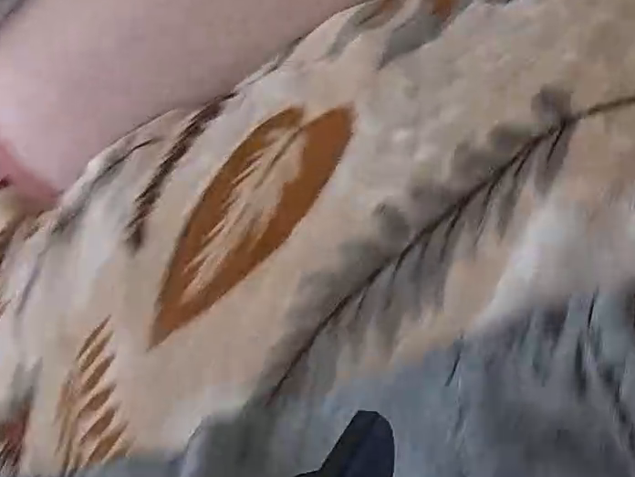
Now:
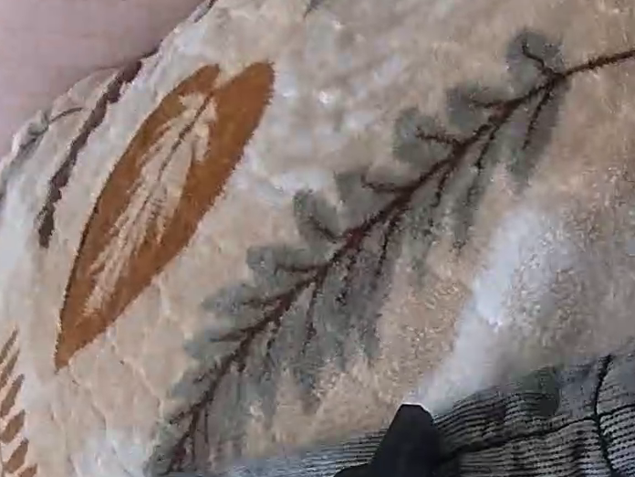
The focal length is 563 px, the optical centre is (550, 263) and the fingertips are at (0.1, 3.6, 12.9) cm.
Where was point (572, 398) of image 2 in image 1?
[573, 324]
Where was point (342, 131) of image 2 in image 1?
[413, 158]
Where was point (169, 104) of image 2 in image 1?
[257, 137]
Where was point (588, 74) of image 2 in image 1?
[591, 117]
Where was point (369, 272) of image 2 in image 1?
[436, 254]
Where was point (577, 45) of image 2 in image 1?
[582, 97]
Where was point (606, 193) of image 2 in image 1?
[601, 195]
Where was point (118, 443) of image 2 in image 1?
[214, 395]
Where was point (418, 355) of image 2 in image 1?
[471, 304]
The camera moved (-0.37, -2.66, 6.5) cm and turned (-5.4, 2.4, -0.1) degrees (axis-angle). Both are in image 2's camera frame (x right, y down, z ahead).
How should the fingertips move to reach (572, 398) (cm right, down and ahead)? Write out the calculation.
Match in image 1: (573, 324)
Lens distortion: small
With the camera's turn undone = (573, 324) rotated by (5.4, -2.4, 0.1) degrees = (549, 271)
Parallax in y = 271 - 398 = -127 px
Pixels from centre = 271 - 263 = 8 px
Depth = (focal length * move down - pixels from centre * move ahead) / parallax = (563 * (-2.66) - 8 * 6.5) / (-127) = (-1497.58 - 52) / (-127) = -1549.58 / (-127) = 12.2 cm
Right of the camera = (x - centre x) * depth / focal length = (572 - 550) * 12.2 / 563 = 0.5 cm
Down from the camera = (y - centre y) * depth / focal length = (398 - 263) * 12.2 / 563 = 2.9 cm
From the fingertips = (right, down, depth) - fingertips = (0.5, 2.9, 12.2) - (0.1, 3.6, 12.9) = (0.4, -0.7, -0.7) cm
Between the fingers? yes
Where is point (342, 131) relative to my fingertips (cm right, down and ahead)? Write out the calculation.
Match in image 1: (413, 158)
Lens distortion: too large to triangulate
Depth by eye ≈ 17.5 cm
Right of the camera ≈ -6.9 cm
Down from the camera ≈ -4.4 cm
From the fingertips = (right, down, depth) - fingertips = (-6.9, -4.4, 17.5) - (0.1, 3.6, 12.9) = (-7.0, -8.0, 4.6) cm
Between the fingers? no
